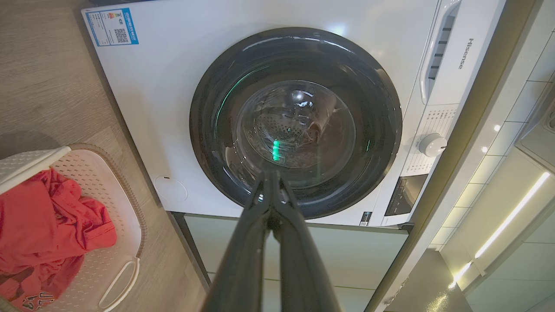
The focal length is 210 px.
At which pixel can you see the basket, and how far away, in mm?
(125,208), 446 mm

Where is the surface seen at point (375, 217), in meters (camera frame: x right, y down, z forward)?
(0.294, 0.201, 0.627)

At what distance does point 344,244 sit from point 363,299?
42.8cm

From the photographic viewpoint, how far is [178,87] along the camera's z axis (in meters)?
0.48

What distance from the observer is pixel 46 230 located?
0.34 m

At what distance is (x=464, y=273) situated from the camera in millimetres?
1159

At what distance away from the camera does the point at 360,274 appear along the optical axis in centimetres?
82.8

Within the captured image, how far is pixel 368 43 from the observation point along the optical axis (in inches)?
14.86

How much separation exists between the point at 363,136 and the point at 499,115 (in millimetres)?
256

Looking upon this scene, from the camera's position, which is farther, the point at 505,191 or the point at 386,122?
the point at 505,191

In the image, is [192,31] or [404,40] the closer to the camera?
[404,40]

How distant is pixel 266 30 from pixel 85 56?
435 mm

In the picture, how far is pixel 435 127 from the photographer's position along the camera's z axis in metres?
0.45

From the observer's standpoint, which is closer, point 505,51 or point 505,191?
point 505,51

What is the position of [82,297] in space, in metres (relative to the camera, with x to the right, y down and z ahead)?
(-0.362, 0.275, 0.372)

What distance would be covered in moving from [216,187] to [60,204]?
1.028ft

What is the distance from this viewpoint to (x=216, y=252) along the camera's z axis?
0.88 metres

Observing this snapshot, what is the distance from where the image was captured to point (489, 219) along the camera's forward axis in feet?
3.35
